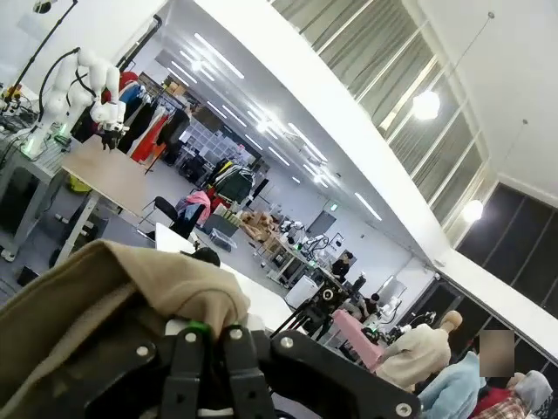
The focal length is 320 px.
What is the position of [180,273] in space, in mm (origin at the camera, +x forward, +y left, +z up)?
(129, 43, -25)

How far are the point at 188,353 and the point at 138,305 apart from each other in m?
0.06

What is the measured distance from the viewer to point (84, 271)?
0.13 m

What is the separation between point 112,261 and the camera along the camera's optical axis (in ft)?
0.43

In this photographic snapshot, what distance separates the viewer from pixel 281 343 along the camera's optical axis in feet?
0.32

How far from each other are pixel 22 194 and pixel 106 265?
6.285 ft

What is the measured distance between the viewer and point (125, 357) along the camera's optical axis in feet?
0.28

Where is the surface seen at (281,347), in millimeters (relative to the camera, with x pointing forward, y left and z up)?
(95, 0, -42)

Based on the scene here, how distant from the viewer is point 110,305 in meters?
0.13

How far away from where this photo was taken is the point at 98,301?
0.433 ft

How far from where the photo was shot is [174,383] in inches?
3.04

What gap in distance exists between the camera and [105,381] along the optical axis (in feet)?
0.24

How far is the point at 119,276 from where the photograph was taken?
133 mm

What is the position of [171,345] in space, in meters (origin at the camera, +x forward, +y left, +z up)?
(0.095, 0.036, -0.043)
